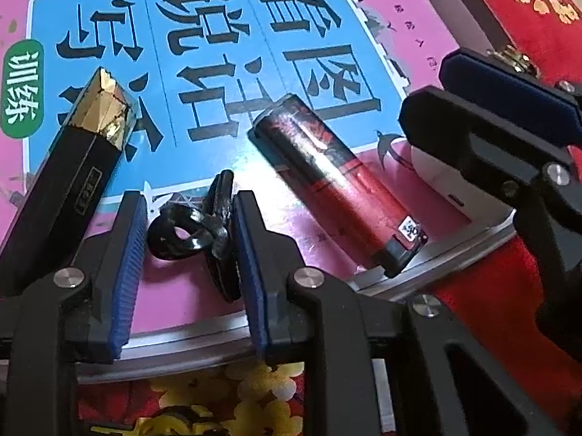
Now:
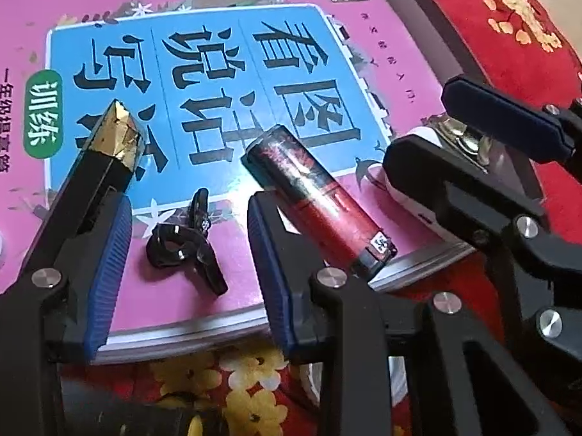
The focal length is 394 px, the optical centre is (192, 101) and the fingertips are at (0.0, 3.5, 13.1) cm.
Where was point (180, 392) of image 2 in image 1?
[180, 407]
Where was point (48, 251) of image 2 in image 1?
[27, 244]
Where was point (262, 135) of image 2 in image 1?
[272, 106]
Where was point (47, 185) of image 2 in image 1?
[25, 169]
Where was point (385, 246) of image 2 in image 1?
[414, 233]
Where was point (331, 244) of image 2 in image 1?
[354, 231]
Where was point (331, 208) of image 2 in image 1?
[354, 189]
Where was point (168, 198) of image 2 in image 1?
[164, 180]
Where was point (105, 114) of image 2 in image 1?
[89, 85]
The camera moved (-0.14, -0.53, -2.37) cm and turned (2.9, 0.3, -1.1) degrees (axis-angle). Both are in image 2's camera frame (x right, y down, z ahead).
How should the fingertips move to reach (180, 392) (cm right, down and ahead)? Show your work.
In image 1: (180, 407)
Lens distortion: large, but it has little effect on this depth
Corrected for the turn = (180, 407) rotated by (-2.9, -0.3, 1.1) degrees = (171, 440)
Shift in y = 440 − 392 = 48 px
Pixels from centre = 440 − 101 = 339 px
Depth = (focal length × move down − pixels from centre × move ahead) ÷ shift = (394 × (-0.53) − 339 × (-2.37)) ÷ 48 = (-208.82 − (-803.43)) ÷ 48 = 594.61 ÷ 48 = 12.4 cm
Right of the camera ≈ -0.5 cm
Down from the camera ≈ 11.5 cm
From the fingertips = (right, down, depth) − fingertips = (-0.5, 11.5, 12.4) − (0.0, 3.5, 13.1) = (-0.5, 8.0, -0.7) cm
If I closed now, would that point be between the fingertips? no
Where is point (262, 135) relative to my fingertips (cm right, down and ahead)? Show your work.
In image 1: (272, 106)
Lens distortion: small
Corrected for the turn = (272, 106) rotated by (-2.9, -0.3, 1.1) degrees = (270, 127)
Shift in x = 270 − 262 = 8 px, too small to triangulate
Depth ≈ 17.2 cm
Right of the camera = (x − centre x) × depth ÷ focal length = (262 − 192) × 17.2 ÷ 394 = 3.1 cm
Down from the camera = (y − centre y) × depth ÷ focal length = (135 − 101) × 17.2 ÷ 394 = 1.5 cm
From the fingertips = (right, down, depth) − fingertips = (3.1, 1.5, 17.2) − (0.0, 3.5, 13.1) = (3.1, -2.0, 4.1) cm
If I closed now, would that point be between the fingertips? no
